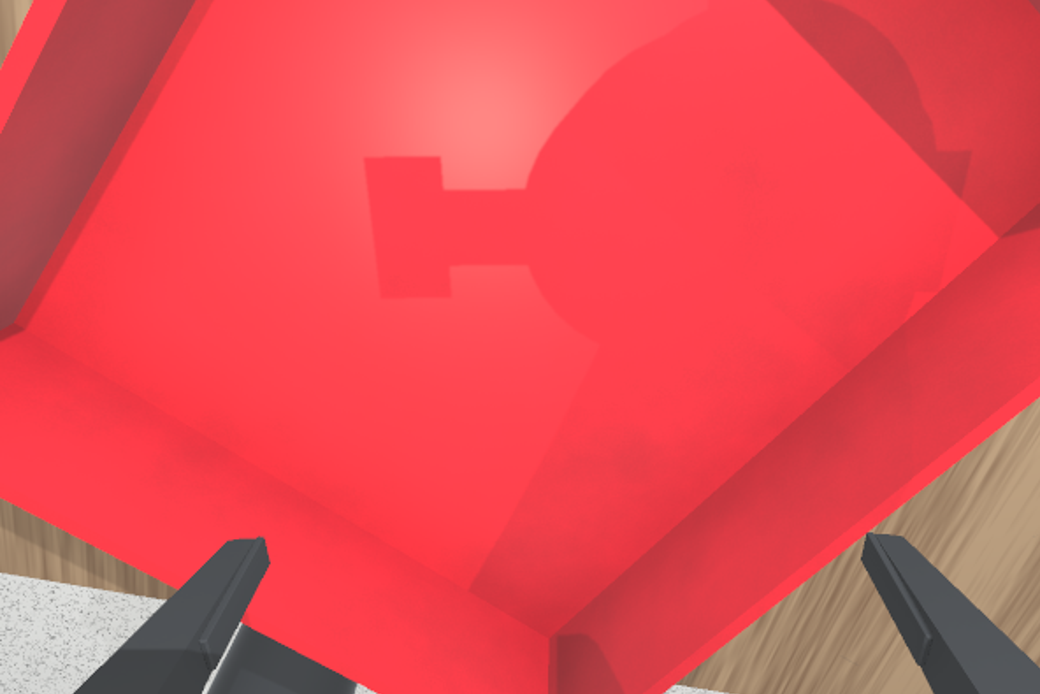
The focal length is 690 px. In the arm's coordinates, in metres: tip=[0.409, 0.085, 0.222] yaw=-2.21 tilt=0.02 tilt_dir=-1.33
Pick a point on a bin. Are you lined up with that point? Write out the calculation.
Bin: pixel (545, 257)
Going straight down, the gripper lands at: (559, 286)
Error right in the image ≈ -0.004 m
Error up in the image ≈ 0.011 m
Image right, in the arm's axes = (cos(yaw), sin(yaw)) = (cos(-2.21), sin(-2.21)) = (-0.597, -0.803)
Image up, in the arm's axes = (-sin(yaw), cos(yaw)) = (0.803, -0.597)
Move = error right × image right + error up × image up = -0.004 × (-0.597, -0.803) + 0.011 × (0.803, -0.597) = (0.011, -0.003) m
Target = tip + move = (0.409, 0.085) + (0.011, -0.003) = (0.420, 0.082) m
Distance to move = √(0.011² + (-0.003)²) = 0.011 m
Lined up (within 0.02 m)? 0.011 < 0.02, so yes
